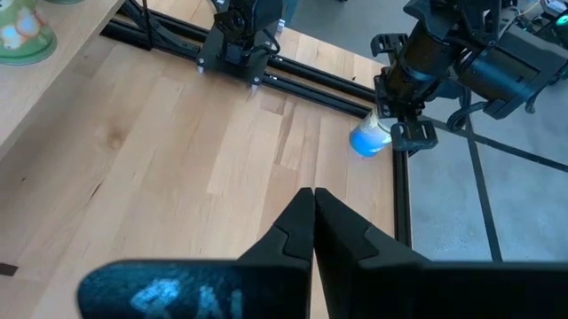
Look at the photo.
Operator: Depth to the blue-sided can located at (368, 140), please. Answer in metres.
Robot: Roughly 0.527 metres.
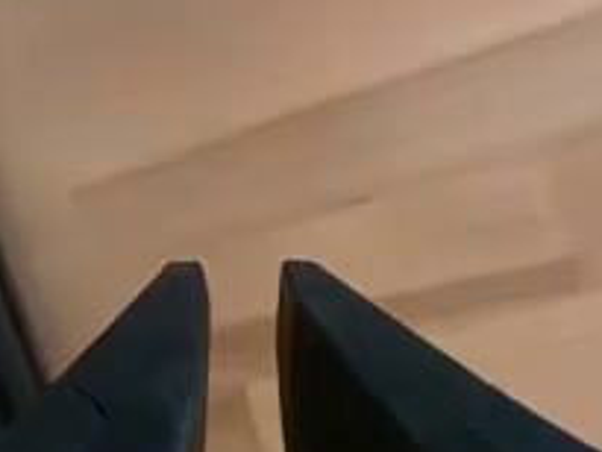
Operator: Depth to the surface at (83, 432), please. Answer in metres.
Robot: Roughly 0.065 metres.
